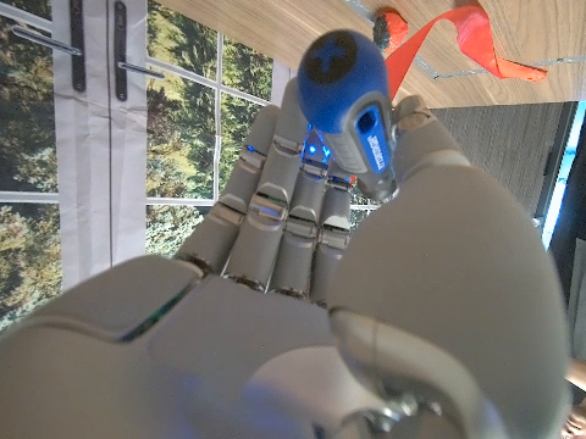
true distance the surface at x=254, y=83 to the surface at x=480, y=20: 40.3 cm
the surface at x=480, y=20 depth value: 32.0 cm
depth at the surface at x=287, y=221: 11.9 cm
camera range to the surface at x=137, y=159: 46.1 cm
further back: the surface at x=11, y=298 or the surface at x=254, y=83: The surface at x=254, y=83
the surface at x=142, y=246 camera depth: 48.5 cm
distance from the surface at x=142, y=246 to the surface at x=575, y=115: 195.7 cm
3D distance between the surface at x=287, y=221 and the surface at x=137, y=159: 42.5 cm
